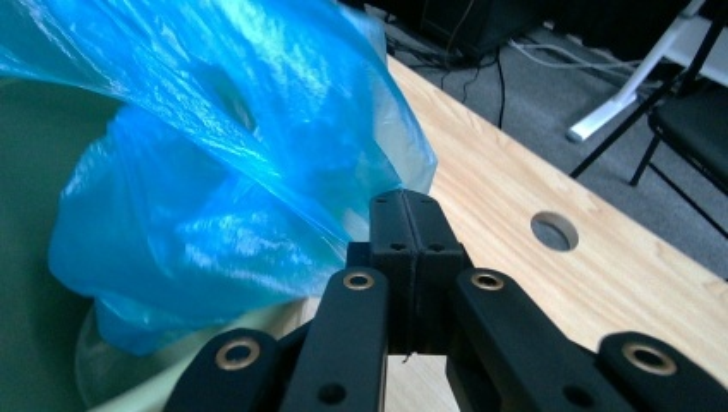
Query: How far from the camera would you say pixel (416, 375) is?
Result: approx. 11.3 inches
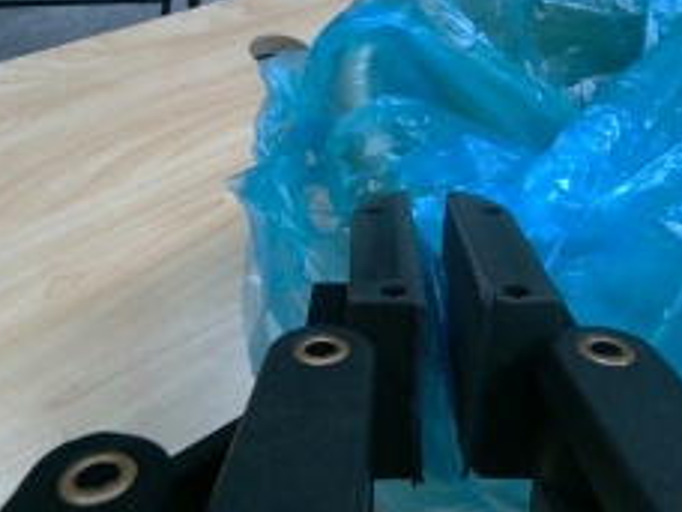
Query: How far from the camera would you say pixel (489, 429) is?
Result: approx. 3.2 inches
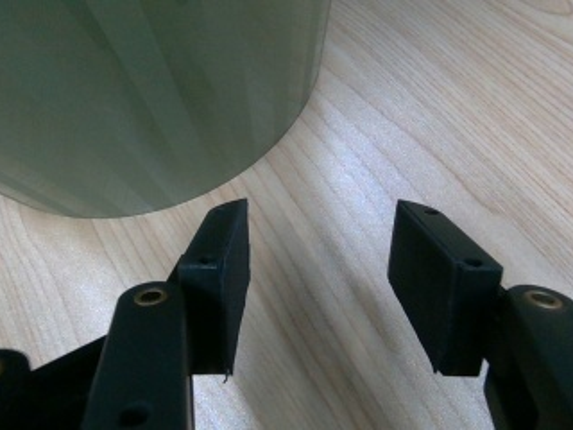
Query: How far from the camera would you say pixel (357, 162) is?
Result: approx. 5.7 inches
